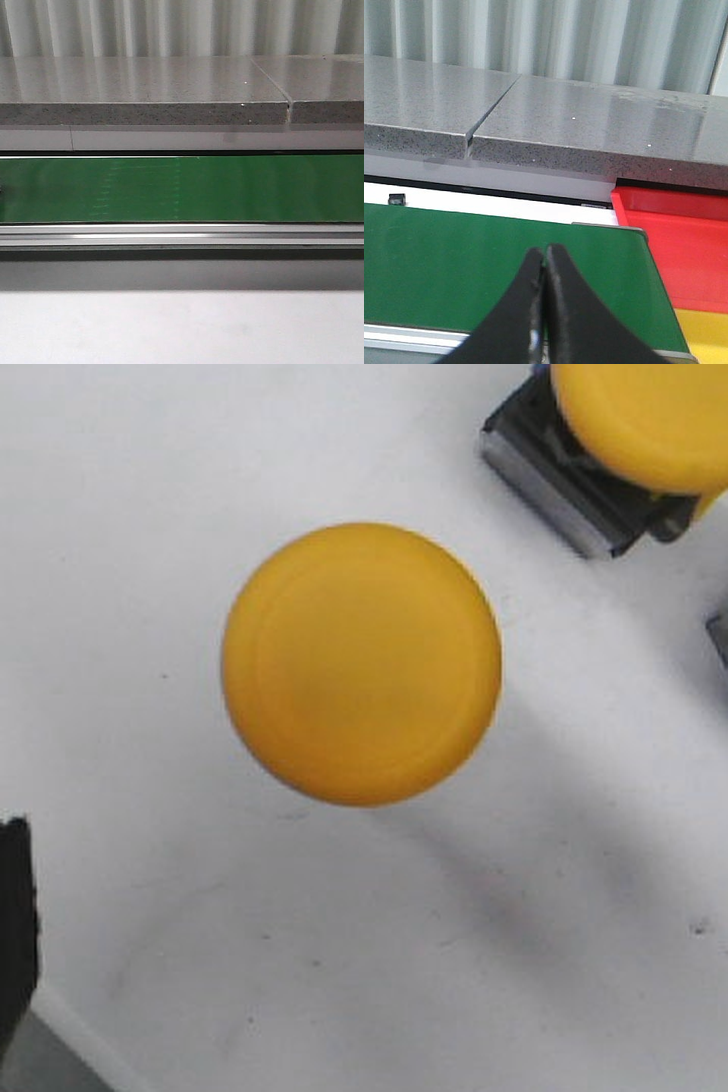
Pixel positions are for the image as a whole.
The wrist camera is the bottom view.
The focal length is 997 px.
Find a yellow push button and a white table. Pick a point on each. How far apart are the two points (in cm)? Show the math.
Yellow push button: at (360, 660), depth ≈ 13.5 cm
White table: at (106, 469), depth ≈ 20.7 cm
Difference in the image plane ≈ 6.7 cm
Depth difference = 20.7 - 13.5 = 7.2 cm
Total distance = √(difference in the image plane² + depth difference²) = √(6.7² + 7.2²) = 9.8 cm
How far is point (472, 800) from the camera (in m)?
0.21
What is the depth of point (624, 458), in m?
0.14
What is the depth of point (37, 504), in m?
0.21
